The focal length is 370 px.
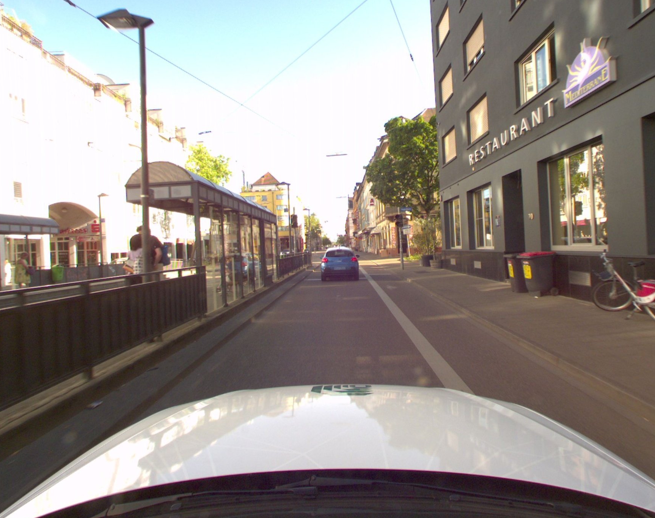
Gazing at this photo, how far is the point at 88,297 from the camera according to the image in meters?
3.74

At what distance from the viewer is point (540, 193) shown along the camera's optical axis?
31.0ft

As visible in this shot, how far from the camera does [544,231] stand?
31.0 ft

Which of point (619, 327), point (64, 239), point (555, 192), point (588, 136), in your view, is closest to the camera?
point (619, 327)

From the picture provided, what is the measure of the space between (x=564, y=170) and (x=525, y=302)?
3412 mm

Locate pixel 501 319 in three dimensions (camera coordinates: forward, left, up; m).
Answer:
(6.65, -3.18, -1.09)

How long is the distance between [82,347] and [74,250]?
34.9 meters

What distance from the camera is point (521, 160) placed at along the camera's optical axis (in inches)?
402

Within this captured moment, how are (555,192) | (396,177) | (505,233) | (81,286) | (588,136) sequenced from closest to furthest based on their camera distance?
(81,286) → (588,136) → (555,192) → (505,233) → (396,177)

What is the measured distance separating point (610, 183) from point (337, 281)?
10.3 m

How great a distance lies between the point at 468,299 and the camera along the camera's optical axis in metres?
8.97

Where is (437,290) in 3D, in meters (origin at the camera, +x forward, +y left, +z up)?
(11.07, -3.35, -0.92)

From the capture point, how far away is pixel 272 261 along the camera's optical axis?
13.4 meters

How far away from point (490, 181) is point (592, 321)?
739cm

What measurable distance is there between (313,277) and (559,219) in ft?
36.6

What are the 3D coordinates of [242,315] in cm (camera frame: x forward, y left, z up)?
(799, 180, -119)

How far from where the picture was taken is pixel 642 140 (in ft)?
20.1

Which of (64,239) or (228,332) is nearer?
(228,332)

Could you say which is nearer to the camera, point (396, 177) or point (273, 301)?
point (273, 301)

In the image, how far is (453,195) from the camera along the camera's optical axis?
16471 mm

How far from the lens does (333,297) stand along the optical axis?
10849mm

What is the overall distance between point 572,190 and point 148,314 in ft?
35.4

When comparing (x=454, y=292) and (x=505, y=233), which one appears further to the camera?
(x=505, y=233)
